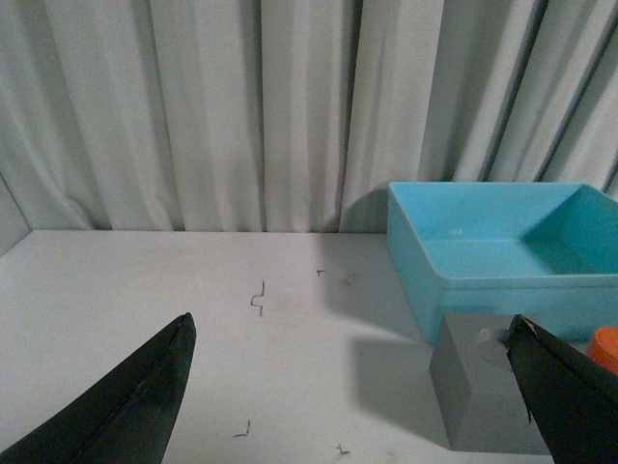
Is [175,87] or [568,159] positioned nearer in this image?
[175,87]

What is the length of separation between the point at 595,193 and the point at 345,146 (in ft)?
1.230

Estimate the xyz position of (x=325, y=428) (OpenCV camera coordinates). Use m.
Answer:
(0.016, 0.174, 0.350)

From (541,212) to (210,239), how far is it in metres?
0.529

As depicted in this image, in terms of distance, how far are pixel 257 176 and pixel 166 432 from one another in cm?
52.1

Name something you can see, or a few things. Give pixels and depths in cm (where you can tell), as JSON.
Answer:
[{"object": "box", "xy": [502, 253], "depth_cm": 59.7}, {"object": "round-recess cube", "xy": [483, 391]}]

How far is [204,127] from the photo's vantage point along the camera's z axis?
53.0cm

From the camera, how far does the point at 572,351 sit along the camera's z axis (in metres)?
0.084

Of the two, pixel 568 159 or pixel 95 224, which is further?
pixel 95 224

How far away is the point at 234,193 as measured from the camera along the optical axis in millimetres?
602

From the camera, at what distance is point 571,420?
79mm

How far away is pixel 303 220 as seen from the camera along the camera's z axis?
629mm

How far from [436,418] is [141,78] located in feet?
1.721

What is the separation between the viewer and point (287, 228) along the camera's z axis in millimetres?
638

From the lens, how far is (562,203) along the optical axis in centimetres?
59.7

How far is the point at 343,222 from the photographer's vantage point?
0.629 m

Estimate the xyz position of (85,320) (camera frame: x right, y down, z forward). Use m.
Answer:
(-0.272, 0.101, 0.467)

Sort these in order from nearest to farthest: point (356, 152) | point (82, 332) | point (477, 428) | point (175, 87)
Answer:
point (477, 428) → point (82, 332) → point (175, 87) → point (356, 152)
